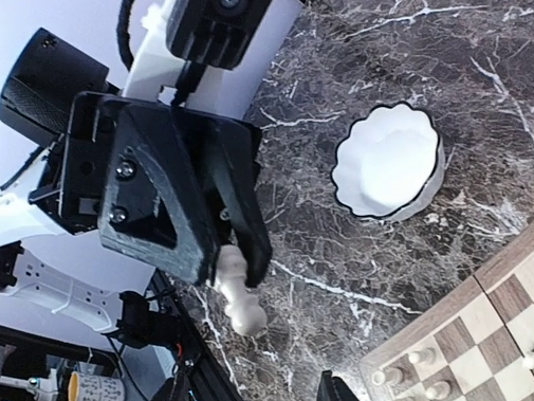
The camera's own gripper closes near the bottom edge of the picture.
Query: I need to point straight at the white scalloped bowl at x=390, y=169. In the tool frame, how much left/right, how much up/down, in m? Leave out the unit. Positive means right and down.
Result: [0.158, 0.041]
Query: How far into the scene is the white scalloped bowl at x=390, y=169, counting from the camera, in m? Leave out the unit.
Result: 0.396
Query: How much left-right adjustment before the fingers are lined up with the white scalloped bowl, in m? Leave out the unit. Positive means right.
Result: 0.158
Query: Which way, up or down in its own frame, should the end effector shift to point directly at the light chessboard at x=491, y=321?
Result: down
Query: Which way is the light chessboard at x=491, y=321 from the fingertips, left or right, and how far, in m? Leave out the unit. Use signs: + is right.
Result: 0.193
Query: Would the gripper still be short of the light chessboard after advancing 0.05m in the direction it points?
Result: Yes
